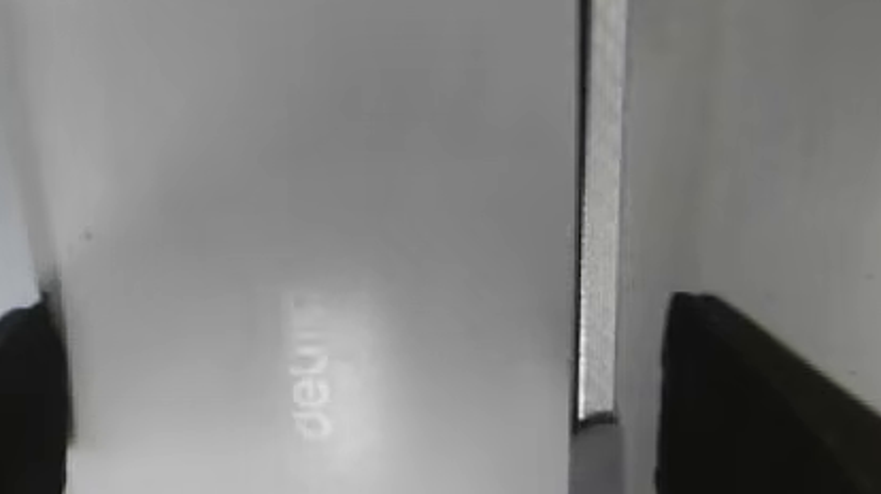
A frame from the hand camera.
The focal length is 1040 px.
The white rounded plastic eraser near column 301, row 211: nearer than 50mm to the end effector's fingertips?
yes
